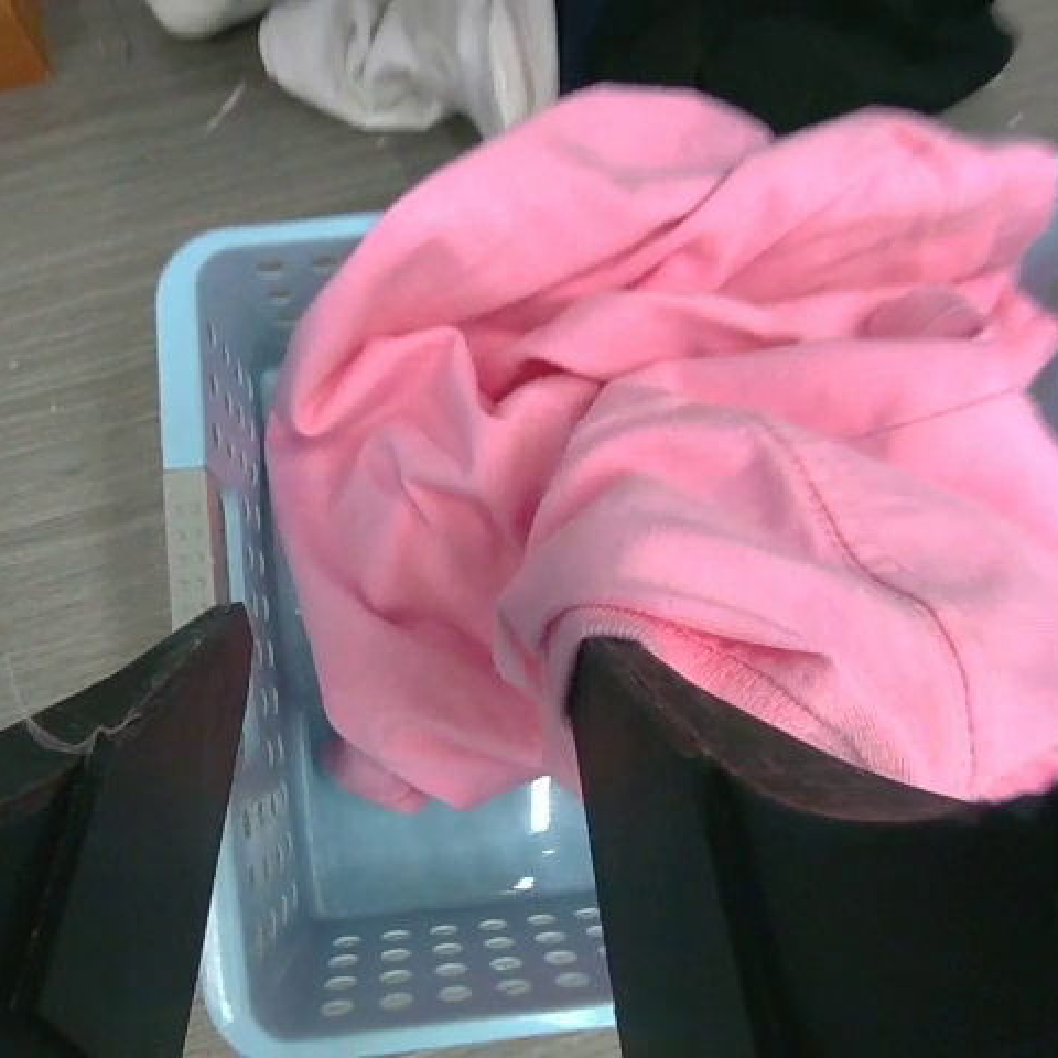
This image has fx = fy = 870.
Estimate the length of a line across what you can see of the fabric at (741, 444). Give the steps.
Physical size ≈ 21.5 cm
Edge pixels: (267, 452), (1054, 440)
Apparent size = √((1054 − 267)² + (452 − 440)²) = 787 px
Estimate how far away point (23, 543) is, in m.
0.30
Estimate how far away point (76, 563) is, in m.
0.30
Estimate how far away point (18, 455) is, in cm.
30.6
